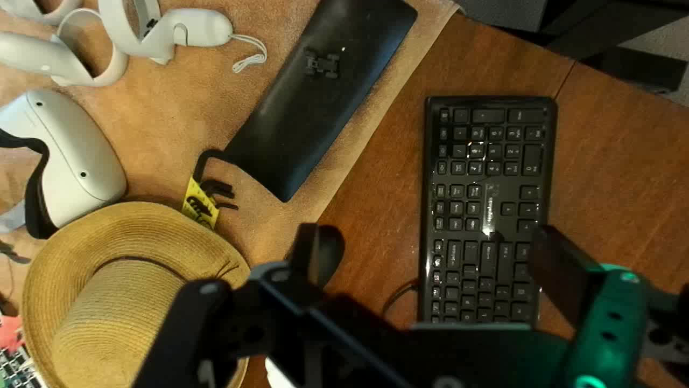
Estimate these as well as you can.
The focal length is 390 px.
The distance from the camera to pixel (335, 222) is fifty-one centimetres.
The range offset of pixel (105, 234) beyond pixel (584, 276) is thirty-nine centimetres.
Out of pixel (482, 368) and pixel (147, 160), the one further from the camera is pixel (147, 160).
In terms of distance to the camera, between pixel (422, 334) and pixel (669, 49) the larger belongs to pixel (669, 49).
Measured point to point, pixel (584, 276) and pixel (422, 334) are seven centimetres apart.
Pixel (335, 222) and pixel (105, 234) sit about thirty centimetres from each other.
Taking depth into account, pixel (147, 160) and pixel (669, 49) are ninety-eight centimetres apart.
